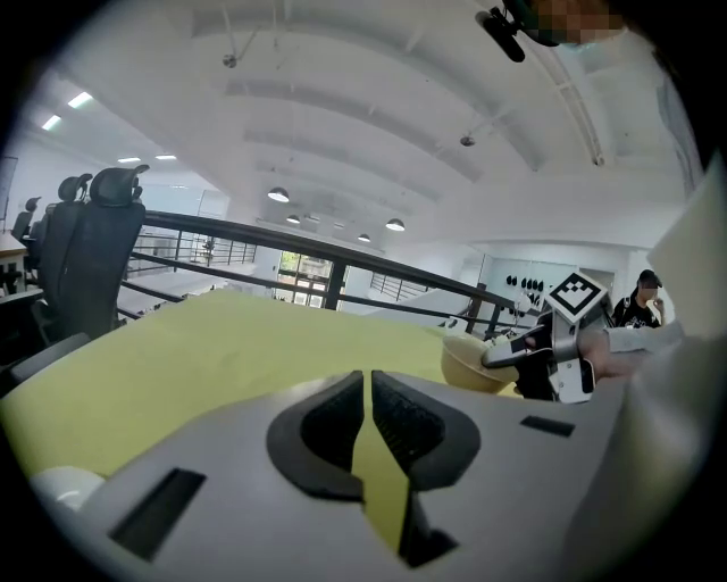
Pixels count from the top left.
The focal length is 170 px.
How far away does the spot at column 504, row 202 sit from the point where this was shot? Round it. 8ft
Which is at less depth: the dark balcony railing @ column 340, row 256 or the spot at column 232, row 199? the dark balcony railing @ column 340, row 256
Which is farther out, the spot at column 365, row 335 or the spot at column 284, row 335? the spot at column 365, row 335
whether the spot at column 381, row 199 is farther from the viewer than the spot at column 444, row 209 yes
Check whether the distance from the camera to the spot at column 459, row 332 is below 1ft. no
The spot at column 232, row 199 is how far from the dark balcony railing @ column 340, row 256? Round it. 18ft
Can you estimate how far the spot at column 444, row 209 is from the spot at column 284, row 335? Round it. 16ft
